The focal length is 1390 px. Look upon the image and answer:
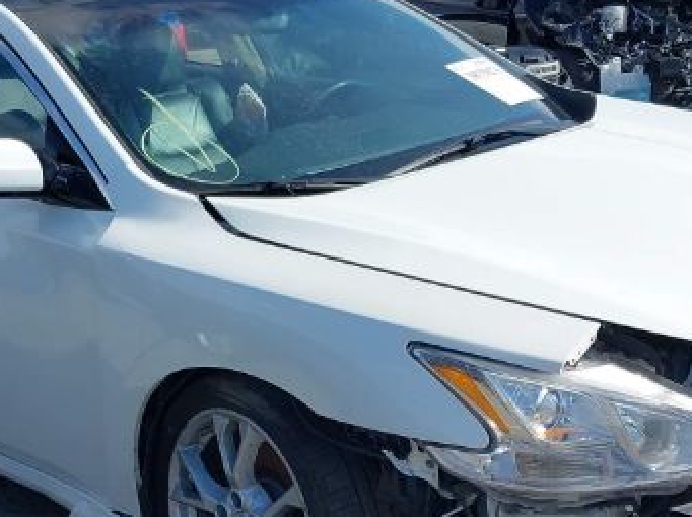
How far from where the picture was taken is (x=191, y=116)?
3.78 meters

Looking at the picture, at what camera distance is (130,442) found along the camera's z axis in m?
3.50

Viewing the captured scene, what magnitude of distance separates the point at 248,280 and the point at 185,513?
0.71 metres

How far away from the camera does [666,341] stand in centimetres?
297

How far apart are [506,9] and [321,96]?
5.86m

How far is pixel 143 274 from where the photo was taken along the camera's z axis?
11.0 feet

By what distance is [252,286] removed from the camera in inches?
124

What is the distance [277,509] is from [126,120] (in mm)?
1142

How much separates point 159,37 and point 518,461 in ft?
5.90

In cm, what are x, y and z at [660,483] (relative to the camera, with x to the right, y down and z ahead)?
(63, 45, 285)

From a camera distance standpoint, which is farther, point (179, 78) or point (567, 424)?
point (179, 78)

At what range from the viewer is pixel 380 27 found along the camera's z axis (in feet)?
14.8

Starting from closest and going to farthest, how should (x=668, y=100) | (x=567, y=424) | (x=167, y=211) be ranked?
(x=567, y=424), (x=167, y=211), (x=668, y=100)

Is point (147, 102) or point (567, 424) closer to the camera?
point (567, 424)

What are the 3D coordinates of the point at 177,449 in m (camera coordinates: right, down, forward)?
(-0.42, 0.48, 3.42)

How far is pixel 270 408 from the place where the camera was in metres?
3.13

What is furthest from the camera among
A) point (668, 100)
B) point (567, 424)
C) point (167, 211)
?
point (668, 100)

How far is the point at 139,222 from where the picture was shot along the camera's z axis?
3.47 meters

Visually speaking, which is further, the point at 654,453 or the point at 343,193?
the point at 343,193

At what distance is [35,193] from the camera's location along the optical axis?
357 centimetres

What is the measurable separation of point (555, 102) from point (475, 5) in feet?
18.1

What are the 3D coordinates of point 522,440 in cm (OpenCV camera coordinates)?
(35, 37, 283)

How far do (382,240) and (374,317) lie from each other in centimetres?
28
